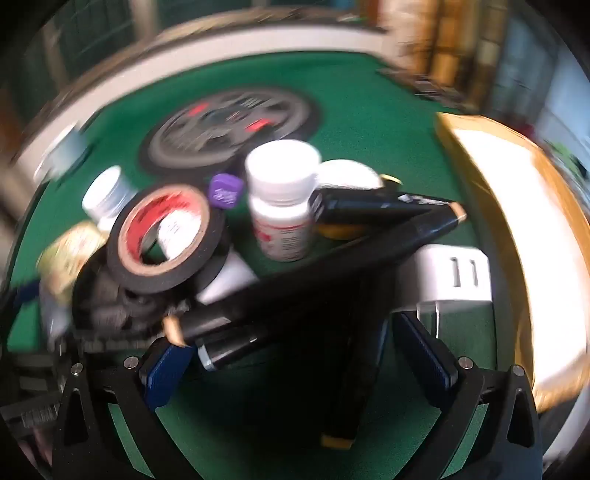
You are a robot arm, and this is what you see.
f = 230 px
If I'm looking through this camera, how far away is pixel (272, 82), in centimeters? About 28cm
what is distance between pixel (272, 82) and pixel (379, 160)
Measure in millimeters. About 235mm
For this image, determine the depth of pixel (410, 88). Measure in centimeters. About 30cm
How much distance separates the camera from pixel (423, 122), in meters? About 0.23m
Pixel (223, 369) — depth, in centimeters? About 10cm
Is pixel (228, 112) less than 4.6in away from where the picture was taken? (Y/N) N
